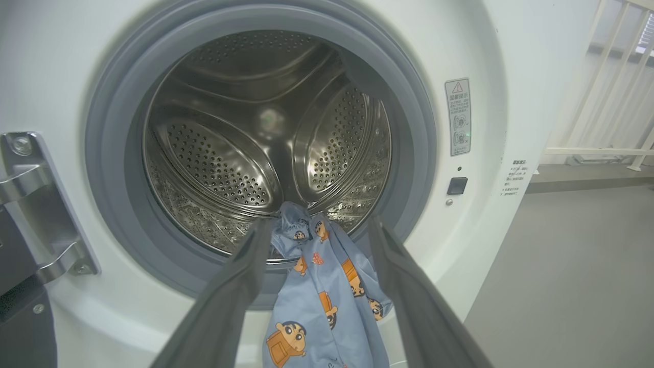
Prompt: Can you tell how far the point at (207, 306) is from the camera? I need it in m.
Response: 0.067 m.

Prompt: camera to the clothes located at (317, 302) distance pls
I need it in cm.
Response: 30.3 cm.

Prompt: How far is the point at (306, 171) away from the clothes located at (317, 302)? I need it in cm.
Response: 38.8 cm.

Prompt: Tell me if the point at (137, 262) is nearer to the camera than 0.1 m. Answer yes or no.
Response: No.

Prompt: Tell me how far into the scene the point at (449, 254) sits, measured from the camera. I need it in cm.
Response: 34.2 cm.

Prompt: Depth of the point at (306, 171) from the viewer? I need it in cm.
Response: 63.8 cm.

